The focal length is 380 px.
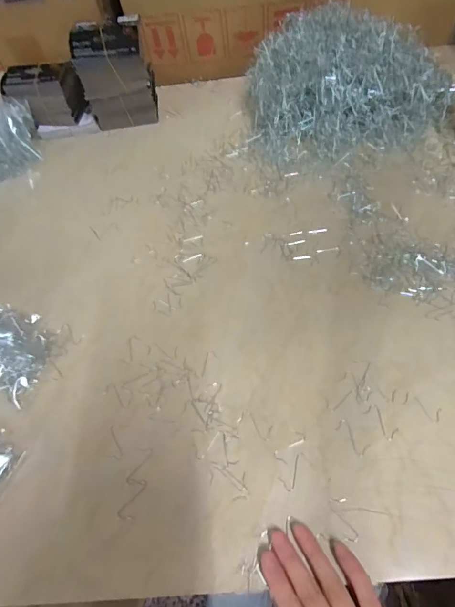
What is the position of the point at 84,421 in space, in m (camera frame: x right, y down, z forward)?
(-0.146, 0.122, 0.387)

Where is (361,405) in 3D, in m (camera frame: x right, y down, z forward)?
(0.134, 0.102, 0.371)

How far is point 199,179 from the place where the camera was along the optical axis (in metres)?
0.580

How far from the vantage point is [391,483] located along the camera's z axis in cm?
32.8

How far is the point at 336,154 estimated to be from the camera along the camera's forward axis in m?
0.578

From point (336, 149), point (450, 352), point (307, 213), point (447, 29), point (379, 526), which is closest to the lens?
point (379, 526)

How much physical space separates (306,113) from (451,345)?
0.383 metres

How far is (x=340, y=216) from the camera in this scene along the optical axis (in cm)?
50.9

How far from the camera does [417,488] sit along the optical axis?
0.324m

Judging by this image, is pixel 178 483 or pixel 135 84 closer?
pixel 178 483

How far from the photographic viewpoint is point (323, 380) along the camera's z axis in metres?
0.390

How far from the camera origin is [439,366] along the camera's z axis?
384 mm

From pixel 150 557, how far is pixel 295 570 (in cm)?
12.3

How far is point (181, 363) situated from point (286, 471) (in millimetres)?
155

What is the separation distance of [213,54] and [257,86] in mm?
181

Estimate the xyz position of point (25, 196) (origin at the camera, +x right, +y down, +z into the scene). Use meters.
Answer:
(-0.311, -0.165, 0.607)

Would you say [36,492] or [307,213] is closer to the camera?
[36,492]

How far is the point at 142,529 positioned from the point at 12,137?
60.2cm

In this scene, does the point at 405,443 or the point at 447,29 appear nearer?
the point at 405,443

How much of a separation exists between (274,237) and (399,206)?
0.580 ft

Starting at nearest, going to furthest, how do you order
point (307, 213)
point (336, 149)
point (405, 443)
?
point (405, 443) < point (307, 213) < point (336, 149)

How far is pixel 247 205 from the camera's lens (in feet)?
1.755

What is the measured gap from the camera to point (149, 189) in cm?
57.4
